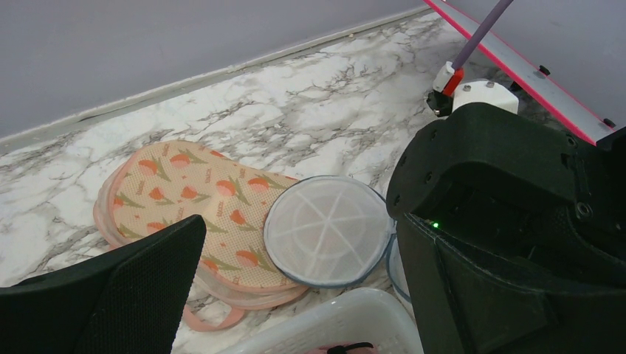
Tell me the width of the lid seen at (329, 223) in the real world.

6.1 inches

Determine the distance from the bag seen at (176, 181) to the lid seen at (329, 223).

8.7 inches

how far away is the bag seen at (176, 181) from the camera in this shot

17.4 inches

